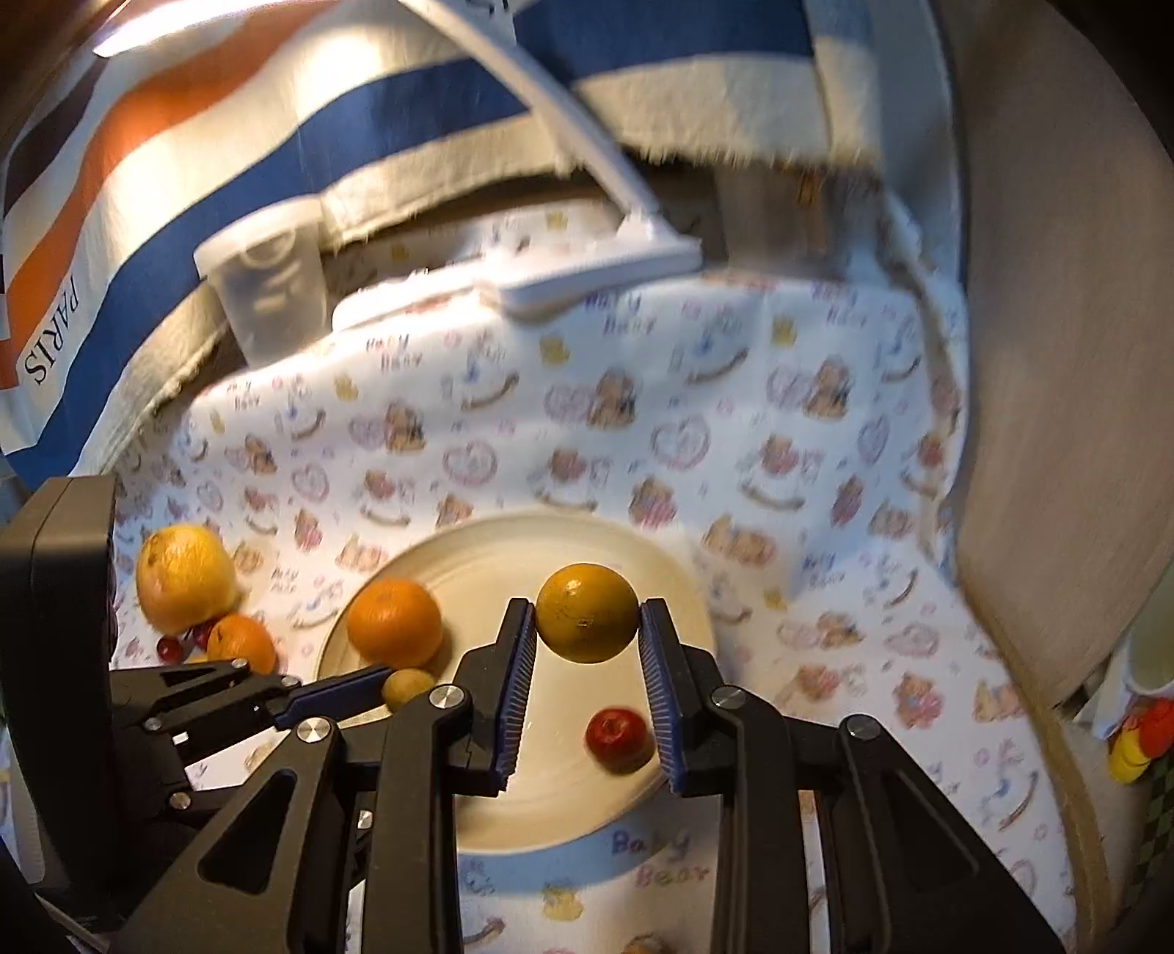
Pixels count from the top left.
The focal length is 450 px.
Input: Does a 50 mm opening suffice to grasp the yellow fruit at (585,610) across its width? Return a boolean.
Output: True
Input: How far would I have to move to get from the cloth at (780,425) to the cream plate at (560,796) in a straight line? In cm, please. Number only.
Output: 22.5
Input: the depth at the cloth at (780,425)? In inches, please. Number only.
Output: 9.7
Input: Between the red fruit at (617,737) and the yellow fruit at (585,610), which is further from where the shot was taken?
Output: red fruit
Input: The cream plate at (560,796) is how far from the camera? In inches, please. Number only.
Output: 6.0
